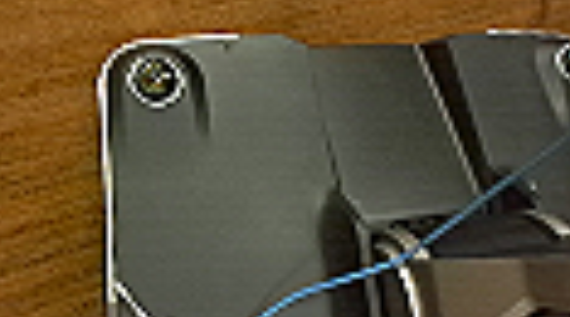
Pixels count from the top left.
For the point at column 158, row 51 versus the point at column 484, row 90, the deeper object is the point at column 484, row 90.
For the point at column 177, row 178 versus the point at column 2, row 41, the deeper object is the point at column 2, row 41.
How much farther the point at column 260, row 260 is than the point at column 445, row 290 from the camera: 8.5 cm.
